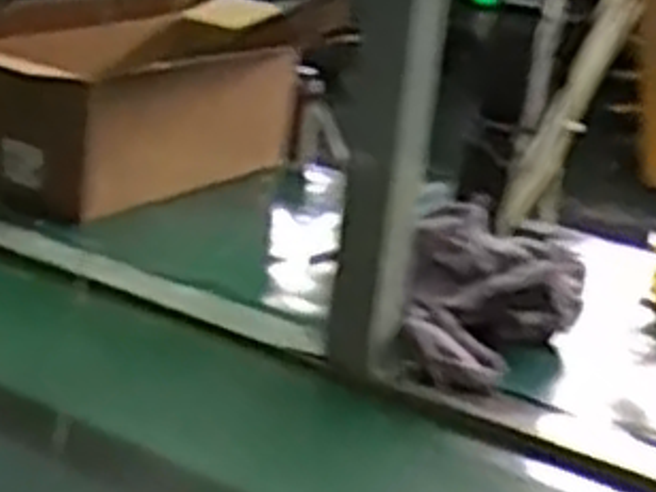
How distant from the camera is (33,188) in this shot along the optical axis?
3.768 feet

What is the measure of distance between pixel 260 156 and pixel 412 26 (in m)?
0.54

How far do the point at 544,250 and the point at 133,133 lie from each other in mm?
402

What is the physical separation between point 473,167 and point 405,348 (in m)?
0.22

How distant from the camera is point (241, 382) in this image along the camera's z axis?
0.90 meters

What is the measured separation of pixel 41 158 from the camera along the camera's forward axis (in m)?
1.14

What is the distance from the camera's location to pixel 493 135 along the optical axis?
42.48 inches

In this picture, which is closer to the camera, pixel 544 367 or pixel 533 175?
pixel 544 367

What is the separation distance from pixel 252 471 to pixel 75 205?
442mm

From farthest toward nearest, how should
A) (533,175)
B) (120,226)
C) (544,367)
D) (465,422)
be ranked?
1. (533,175)
2. (120,226)
3. (544,367)
4. (465,422)

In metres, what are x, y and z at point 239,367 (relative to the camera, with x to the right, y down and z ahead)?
(-0.064, 0.087, 0.923)

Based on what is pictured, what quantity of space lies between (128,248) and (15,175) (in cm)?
14.3

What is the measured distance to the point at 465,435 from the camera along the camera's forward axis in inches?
33.30

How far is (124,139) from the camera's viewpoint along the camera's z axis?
3.873ft

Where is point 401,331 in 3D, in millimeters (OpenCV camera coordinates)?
(51, 60, 920)

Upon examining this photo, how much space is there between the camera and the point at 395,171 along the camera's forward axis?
2.840ft

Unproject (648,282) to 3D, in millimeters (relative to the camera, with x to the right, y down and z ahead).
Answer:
(264, 30, 1098)

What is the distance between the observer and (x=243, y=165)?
133.3 centimetres

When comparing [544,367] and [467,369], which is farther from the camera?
[544,367]

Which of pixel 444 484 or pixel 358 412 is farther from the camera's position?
pixel 358 412

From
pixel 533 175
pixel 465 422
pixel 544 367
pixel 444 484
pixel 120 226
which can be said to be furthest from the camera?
pixel 533 175

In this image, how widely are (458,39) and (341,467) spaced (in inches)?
14.91

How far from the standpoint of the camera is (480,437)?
85.0cm
